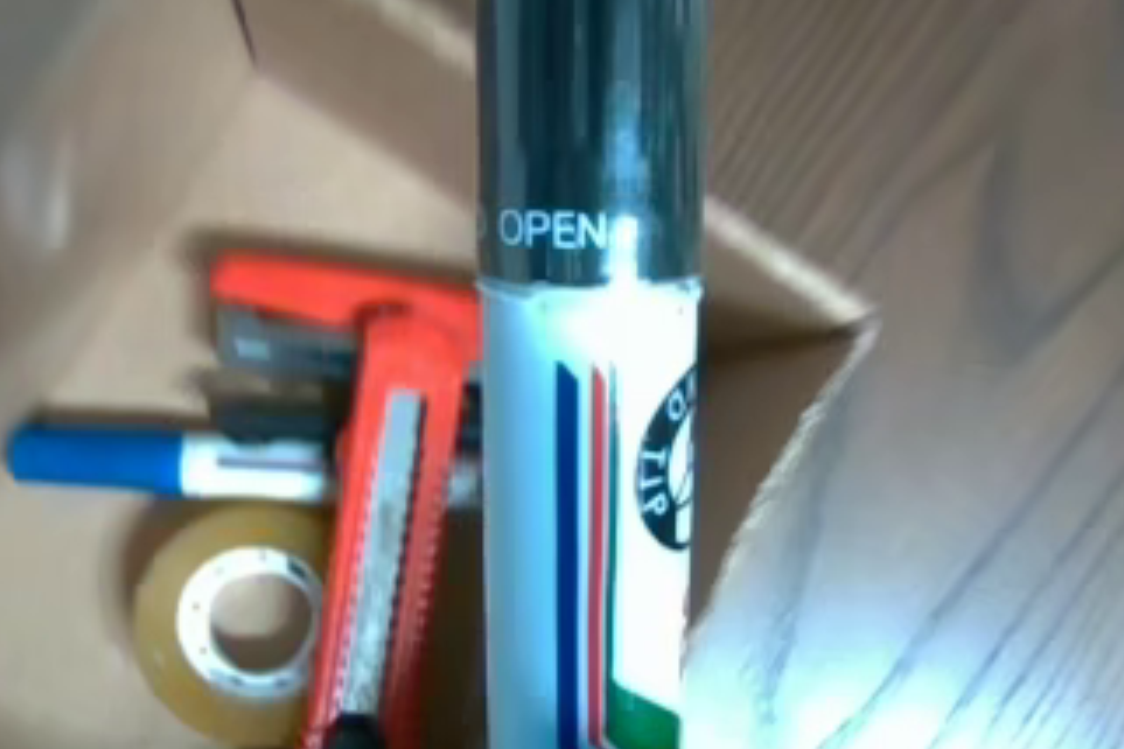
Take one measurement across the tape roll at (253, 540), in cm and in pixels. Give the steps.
Physical size ~ 5.4 cm
Edges: (209, 734), (241, 506)
Apparent size = sqrt((241 - 209)**2 + (734 - 506)**2) = 230 px
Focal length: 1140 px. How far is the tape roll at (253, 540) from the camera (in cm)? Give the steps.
Depth = focal length * physical size / apparent size = 1140 * 5.4 / 230 = 26.8 cm
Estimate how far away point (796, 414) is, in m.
0.206
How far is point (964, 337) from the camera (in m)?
0.316
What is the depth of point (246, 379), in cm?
28.0
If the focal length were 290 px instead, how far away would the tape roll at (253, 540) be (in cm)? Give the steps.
Depth = focal length * physical size / apparent size = 290 * 5.4 / 230 = 6.8 cm
